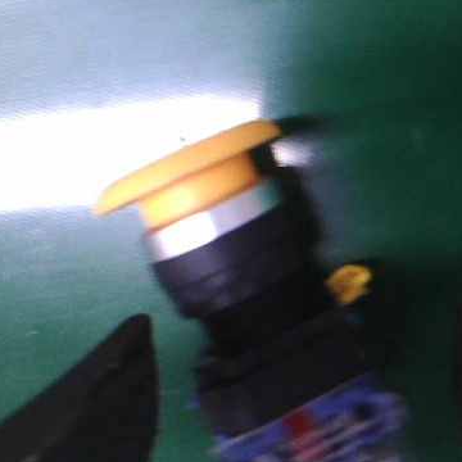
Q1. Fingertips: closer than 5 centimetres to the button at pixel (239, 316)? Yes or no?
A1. Yes.

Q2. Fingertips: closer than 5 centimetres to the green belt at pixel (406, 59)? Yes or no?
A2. No.

